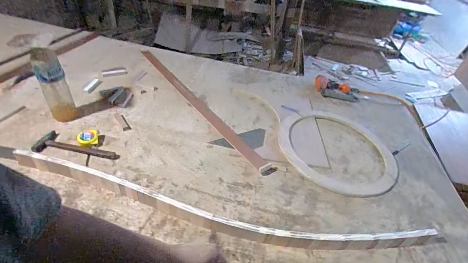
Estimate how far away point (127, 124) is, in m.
1.04
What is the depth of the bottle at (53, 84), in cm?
93.4
